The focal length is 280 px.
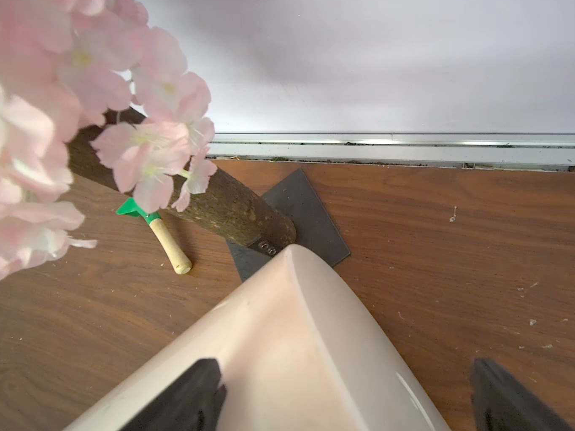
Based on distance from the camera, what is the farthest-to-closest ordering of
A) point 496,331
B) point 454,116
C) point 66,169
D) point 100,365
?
point 100,365, point 454,116, point 496,331, point 66,169

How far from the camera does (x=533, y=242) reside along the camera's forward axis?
262 millimetres

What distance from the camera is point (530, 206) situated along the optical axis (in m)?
0.273

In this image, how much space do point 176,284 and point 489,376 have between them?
0.428 m

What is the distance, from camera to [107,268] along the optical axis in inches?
19.98

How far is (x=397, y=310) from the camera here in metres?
0.298

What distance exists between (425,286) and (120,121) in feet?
0.968

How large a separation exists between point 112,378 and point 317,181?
377 millimetres

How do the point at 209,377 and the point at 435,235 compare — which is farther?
the point at 435,235

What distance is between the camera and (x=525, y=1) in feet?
0.586

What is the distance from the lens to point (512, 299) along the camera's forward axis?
25.4cm

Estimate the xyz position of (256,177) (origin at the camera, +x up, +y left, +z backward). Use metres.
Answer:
(0.055, 0.043, -0.448)

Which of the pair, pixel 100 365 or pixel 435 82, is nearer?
pixel 435 82

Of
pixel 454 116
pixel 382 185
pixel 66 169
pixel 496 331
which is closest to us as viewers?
pixel 66 169

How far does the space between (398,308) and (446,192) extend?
141 millimetres

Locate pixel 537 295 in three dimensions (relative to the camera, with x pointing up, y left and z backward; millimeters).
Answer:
(-75, -249, -247)

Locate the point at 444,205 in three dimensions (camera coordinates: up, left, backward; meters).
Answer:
(0.011, -0.187, -0.312)

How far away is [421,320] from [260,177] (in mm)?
290

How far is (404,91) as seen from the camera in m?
0.288

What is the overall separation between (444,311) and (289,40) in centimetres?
29.9

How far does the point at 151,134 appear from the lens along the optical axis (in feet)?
0.437

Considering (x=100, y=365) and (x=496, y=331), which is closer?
(x=496, y=331)

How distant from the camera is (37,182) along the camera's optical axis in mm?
105
